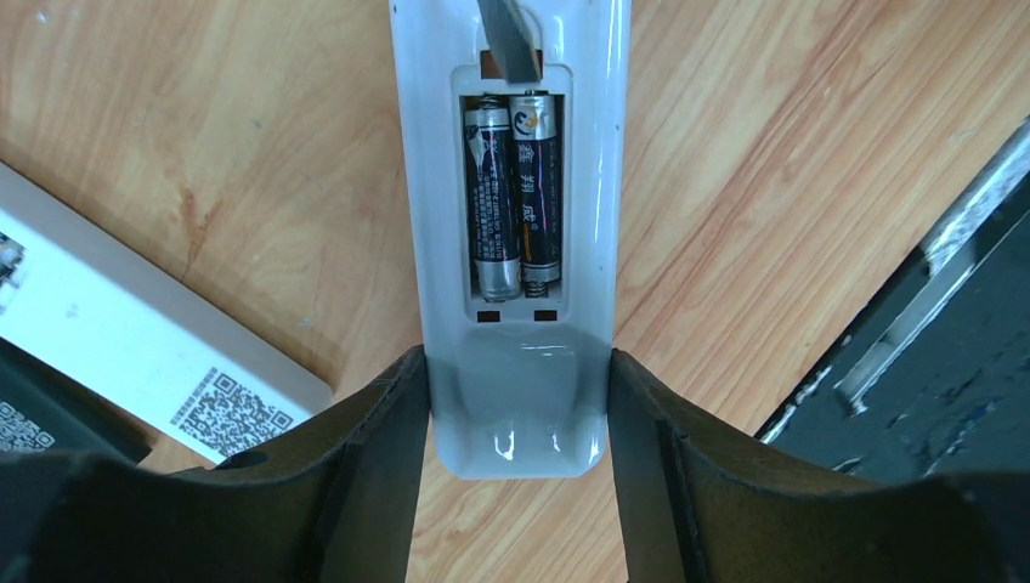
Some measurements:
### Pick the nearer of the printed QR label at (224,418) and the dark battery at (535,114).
Looks like the dark battery.

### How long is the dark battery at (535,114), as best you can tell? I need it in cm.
It measures roughly 4.6 centimetres.

